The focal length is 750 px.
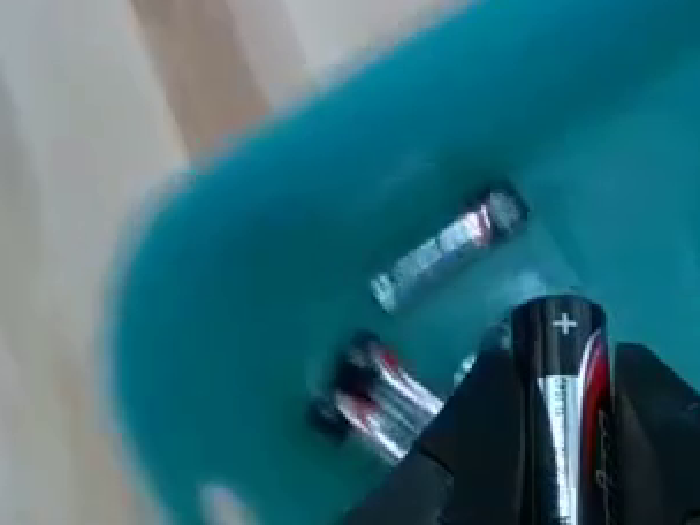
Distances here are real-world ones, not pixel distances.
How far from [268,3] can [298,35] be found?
15mm

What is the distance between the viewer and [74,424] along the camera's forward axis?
8.77 inches

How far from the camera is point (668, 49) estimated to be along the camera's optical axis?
0.21 meters

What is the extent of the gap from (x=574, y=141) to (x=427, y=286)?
0.06 m

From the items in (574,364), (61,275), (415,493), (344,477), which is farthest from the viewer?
(61,275)

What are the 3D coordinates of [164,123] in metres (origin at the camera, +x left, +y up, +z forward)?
(0.056, 0.043, 0.241)

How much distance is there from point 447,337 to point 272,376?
4.9 cm

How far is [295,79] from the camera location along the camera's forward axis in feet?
0.78

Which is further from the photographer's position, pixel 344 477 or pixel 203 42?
pixel 203 42

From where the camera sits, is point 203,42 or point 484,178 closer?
point 484,178

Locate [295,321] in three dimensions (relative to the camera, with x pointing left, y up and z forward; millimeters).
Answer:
(14, -16, 207)

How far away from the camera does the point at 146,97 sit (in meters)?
0.24

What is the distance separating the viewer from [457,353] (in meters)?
0.21

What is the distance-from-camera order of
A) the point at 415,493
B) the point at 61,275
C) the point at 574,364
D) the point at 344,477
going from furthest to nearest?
the point at 61,275
the point at 344,477
the point at 574,364
the point at 415,493

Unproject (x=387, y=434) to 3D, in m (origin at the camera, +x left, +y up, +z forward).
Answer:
(-0.011, -0.047, 0.203)

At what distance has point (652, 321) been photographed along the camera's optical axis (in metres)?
0.20

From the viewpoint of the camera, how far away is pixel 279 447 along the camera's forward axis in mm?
206

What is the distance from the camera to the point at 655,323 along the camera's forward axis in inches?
8.01

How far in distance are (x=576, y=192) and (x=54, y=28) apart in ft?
0.57

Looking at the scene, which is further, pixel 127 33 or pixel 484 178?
pixel 127 33

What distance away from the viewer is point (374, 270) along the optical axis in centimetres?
21.0

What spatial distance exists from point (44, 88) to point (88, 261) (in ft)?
0.19

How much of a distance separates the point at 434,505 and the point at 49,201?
20.5 cm
